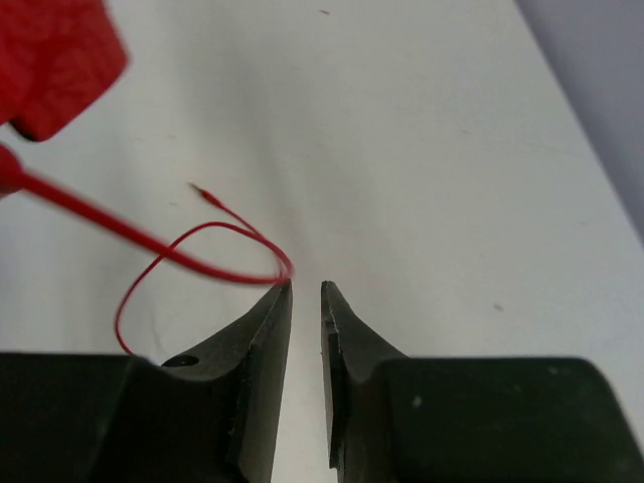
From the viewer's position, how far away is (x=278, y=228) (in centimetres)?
38.5

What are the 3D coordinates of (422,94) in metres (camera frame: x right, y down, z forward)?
(0.119, -0.184, 0.470)

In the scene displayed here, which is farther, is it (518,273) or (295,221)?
(518,273)

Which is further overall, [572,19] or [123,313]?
[572,19]

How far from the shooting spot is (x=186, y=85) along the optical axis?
1.365ft

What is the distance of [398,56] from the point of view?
18.93 inches

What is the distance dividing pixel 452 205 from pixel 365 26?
0.252 m

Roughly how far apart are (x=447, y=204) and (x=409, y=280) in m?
0.100

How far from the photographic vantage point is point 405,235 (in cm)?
40.7

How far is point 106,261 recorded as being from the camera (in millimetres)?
347

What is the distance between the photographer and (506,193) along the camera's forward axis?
447mm

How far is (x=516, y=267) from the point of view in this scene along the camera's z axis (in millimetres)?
420

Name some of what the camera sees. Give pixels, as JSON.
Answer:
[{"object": "cable", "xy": [202, 253]}]

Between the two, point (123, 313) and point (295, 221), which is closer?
point (123, 313)

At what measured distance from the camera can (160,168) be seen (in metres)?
0.383

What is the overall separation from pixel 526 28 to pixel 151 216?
548 mm

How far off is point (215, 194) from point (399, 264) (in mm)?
195

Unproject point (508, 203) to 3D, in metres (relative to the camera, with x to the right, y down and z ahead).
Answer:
(0.211, -0.049, 0.443)
